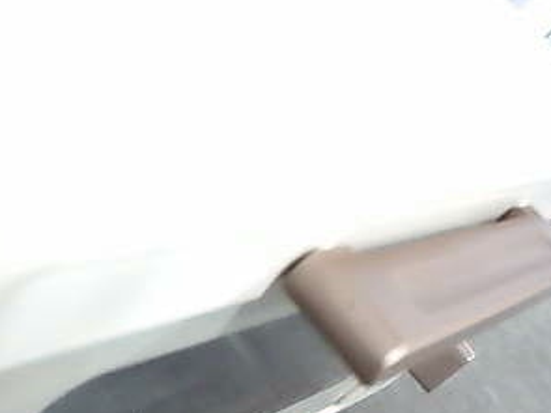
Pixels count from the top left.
- Estimate depth: pixel [449, 240]. Reply in plain English.
- I'd say 22.1 centimeters.
- Which of the two, the handle at [426, 296] or pixel [60, 314], is further from the camera? Reply in plain English.
- The handle at [426, 296], I'd say.
- Which would the camera see as farther away: pixel [503, 56] or pixel [191, 322]? Reply in plain English.
- Pixel [503, 56] is the farther one.
